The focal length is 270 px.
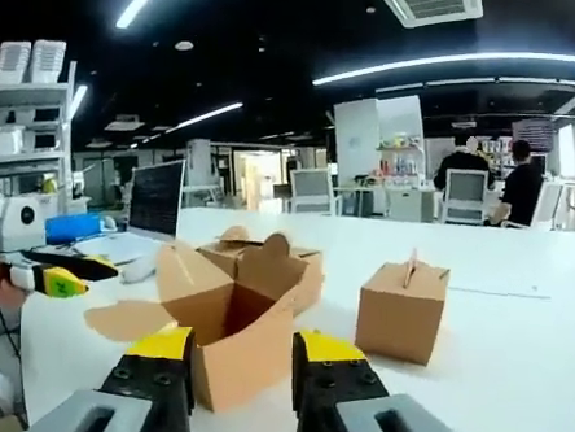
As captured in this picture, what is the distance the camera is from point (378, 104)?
408.4 cm

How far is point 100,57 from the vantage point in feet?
8.16

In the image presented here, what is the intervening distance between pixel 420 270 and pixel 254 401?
0.23 metres

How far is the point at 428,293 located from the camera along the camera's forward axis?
0.25 meters

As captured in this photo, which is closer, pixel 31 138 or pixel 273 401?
pixel 273 401

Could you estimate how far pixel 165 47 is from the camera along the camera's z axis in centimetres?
271.6

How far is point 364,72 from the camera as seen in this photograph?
365.7 cm

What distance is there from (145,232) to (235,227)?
523mm

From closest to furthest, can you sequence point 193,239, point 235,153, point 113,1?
point 193,239 < point 113,1 < point 235,153

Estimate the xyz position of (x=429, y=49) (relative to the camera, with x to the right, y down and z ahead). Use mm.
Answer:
(2020, -2154, 2824)

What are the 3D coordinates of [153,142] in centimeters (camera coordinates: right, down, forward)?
(-275.1, -154.0, 502.9)

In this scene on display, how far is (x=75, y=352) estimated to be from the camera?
0.773 feet

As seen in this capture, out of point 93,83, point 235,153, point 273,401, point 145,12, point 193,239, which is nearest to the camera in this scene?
point 273,401

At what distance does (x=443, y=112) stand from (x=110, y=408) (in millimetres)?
6344

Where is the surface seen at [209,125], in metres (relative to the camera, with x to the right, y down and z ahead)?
(-1.543, -1.832, 5.116)

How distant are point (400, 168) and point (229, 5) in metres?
3.10

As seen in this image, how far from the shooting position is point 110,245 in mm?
737

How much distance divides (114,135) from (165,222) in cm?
530.2

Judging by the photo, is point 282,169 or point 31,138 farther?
point 282,169

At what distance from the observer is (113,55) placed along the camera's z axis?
8.320ft

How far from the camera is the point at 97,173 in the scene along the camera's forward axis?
15.176 ft

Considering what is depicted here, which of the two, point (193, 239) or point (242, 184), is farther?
point (242, 184)

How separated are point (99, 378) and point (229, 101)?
5280 mm
